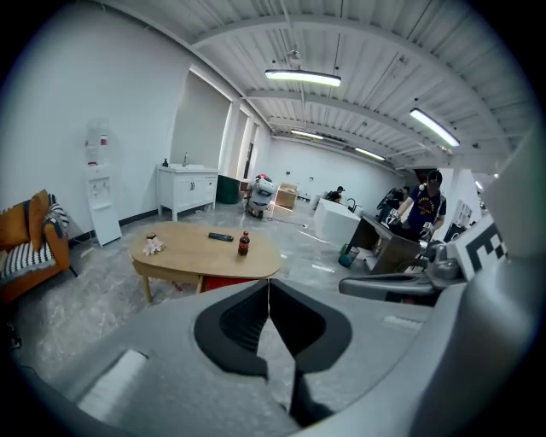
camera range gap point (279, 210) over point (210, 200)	3.7 feet.
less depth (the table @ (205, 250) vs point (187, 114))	The table @ (205, 250).
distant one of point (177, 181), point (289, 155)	Point (289, 155).
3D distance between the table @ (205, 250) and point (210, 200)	6.0 feet.
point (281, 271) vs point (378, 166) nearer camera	Point (281, 271).
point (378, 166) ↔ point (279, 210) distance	16.0 feet.
